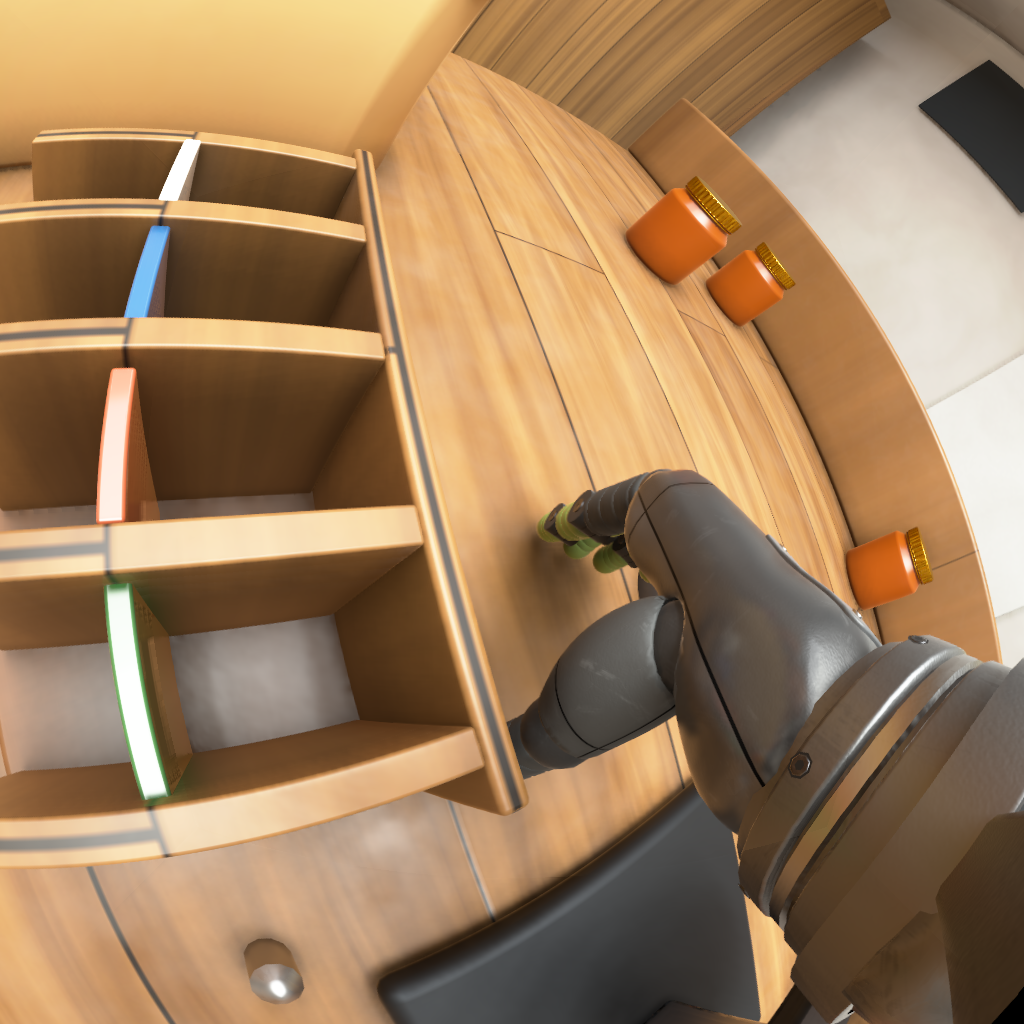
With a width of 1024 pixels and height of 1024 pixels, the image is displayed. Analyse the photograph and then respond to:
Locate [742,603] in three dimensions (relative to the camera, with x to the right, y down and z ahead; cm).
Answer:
(4.3, 1.7, 7.8)

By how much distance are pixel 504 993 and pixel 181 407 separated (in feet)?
0.751

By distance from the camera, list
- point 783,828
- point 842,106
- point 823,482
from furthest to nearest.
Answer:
point 842,106 > point 823,482 > point 783,828

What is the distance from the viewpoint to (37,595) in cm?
5.2

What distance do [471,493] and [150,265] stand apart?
0.168 m

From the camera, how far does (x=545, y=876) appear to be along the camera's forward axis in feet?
0.535

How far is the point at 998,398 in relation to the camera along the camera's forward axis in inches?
36.00

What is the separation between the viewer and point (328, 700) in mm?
142

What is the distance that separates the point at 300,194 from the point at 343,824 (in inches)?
9.01

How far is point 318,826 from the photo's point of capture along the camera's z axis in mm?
127

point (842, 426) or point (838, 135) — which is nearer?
point (842, 426)

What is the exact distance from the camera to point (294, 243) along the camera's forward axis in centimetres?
10.9

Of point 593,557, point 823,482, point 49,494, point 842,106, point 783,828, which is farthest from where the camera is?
point 842,106

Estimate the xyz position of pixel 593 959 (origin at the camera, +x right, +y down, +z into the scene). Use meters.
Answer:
(0.036, 0.199, 0.137)

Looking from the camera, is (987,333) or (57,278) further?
(987,333)

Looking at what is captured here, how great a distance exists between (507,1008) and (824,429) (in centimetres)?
86.6

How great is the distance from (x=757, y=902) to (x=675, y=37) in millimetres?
1900

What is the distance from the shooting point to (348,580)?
0.352 feet

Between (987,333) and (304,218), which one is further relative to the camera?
(987,333)

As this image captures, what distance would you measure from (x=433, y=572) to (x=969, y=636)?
2.851 ft

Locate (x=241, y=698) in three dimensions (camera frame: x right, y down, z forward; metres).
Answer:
(-0.088, 0.060, 0.125)

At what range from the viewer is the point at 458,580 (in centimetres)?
9.5

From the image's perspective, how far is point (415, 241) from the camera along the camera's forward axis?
0.274 metres
